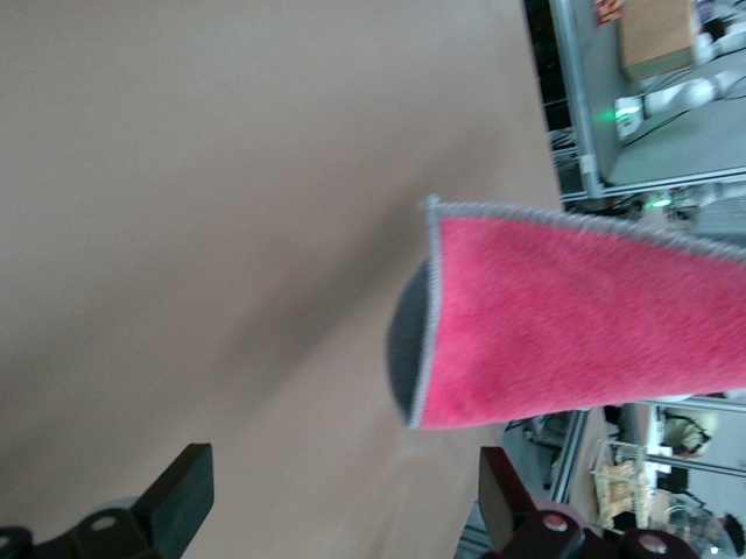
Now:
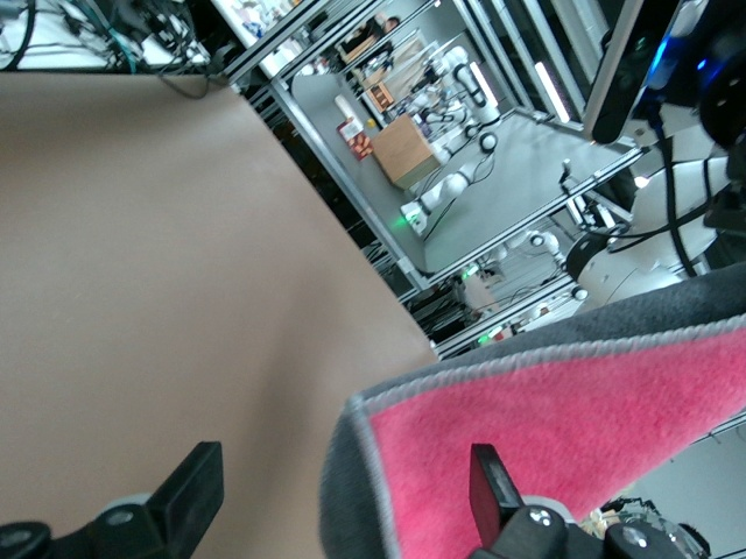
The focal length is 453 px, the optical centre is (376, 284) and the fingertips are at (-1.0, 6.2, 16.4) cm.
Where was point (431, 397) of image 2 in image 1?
[497, 227]
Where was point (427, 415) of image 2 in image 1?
[491, 246]
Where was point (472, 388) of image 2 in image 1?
[536, 233]
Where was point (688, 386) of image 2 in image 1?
out of view
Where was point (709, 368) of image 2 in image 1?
out of view
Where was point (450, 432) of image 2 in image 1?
[508, 274]
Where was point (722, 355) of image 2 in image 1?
out of view
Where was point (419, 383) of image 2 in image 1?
[488, 207]
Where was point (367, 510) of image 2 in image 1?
[420, 309]
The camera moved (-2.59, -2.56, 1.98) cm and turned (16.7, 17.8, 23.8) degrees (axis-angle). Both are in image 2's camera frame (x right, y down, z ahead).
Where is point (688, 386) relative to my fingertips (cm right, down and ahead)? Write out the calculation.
In image 1: out of view, so can't triangulate
Depth by eye ≈ 19.3 cm
Right of the camera = (x - centre x) · depth / focal length = (688 - 376) · 19.3 / 453 = 13.3 cm
Down from the camera = (y - centre y) · depth / focal length = (386 - 284) · 19.3 / 453 = 4.3 cm
From the fingertips = (right, down, depth) - fingertips = (13.3, 4.3, 19.3) - (-1.0, 6.2, 16.4) = (14.3, -1.9, 2.9) cm
Between the fingers? no
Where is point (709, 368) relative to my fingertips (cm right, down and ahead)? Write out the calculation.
In image 1: out of view, so can't triangulate
Depth by eye ≈ 19.1 cm
Right of the camera ≈ 14.2 cm
Down from the camera ≈ 3.6 cm
From the fingertips = (right, down, depth) - fingertips = (14.2, 3.6, 19.1) - (-1.0, 6.2, 16.4) = (15.2, -2.6, 2.7) cm
Between the fingers? no
